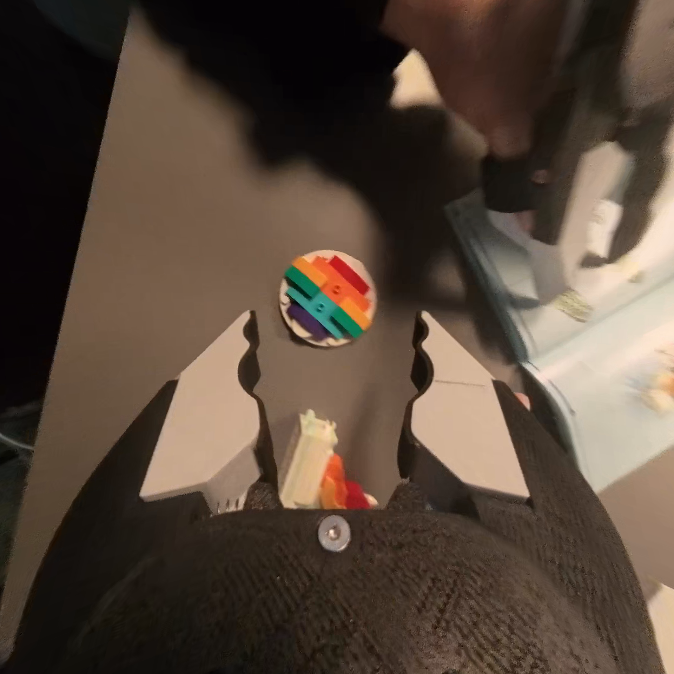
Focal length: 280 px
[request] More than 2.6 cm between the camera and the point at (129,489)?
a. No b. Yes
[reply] b. Yes
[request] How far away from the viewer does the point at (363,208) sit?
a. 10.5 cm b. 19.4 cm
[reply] b. 19.4 cm
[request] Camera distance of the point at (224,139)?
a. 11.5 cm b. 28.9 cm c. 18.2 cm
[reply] c. 18.2 cm
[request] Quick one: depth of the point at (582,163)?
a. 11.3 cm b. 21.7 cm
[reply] a. 11.3 cm
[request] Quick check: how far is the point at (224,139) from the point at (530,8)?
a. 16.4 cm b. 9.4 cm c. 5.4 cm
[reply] a. 16.4 cm
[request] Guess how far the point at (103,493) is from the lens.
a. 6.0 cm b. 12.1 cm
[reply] a. 6.0 cm
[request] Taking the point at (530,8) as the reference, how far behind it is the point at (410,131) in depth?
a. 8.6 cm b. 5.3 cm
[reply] a. 8.6 cm
